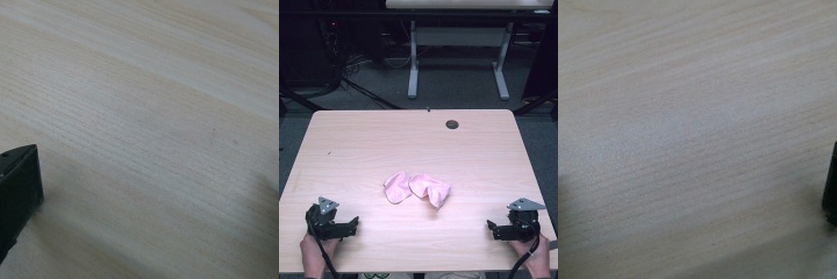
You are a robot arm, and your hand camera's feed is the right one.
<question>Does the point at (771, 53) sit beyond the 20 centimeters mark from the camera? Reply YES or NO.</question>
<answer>NO</answer>
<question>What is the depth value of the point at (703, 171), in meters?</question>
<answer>0.105 meters from the camera.</answer>
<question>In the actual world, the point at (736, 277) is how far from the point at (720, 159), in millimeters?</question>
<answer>Approximately 38 millimeters.</answer>
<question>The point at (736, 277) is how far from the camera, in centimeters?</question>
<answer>It's 9.2 centimeters away.</answer>
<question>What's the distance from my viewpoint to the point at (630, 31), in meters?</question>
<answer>Depth: 0.130 meters.</answer>
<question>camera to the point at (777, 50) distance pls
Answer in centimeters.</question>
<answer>That's 13.3 centimeters.</answer>
